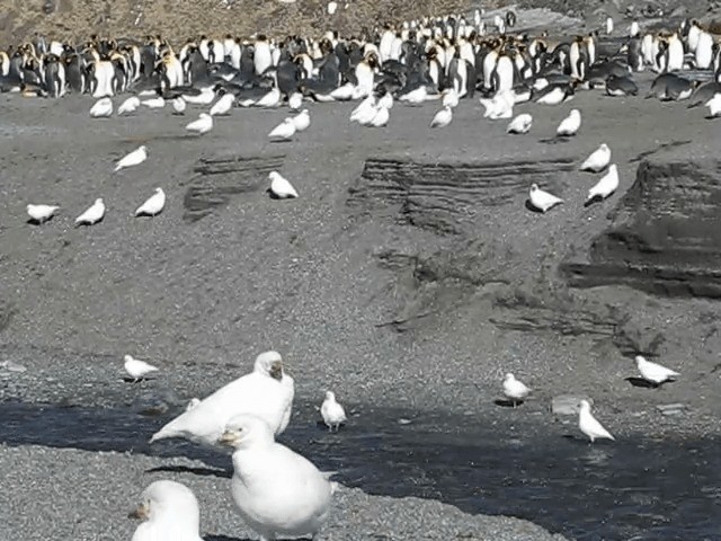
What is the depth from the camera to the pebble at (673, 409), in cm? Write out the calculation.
Edges: (657, 410), (686, 407)
Real span across the view ≈ 28.0 cm
Span in pixels = √((686 - 657)² + (410 - 407)²) = 29 px
Focal length ≈ 1520 px
Depth = focal length · real span / span in pixels = 1520 · 28.0 / 29 = 1467.6 cm
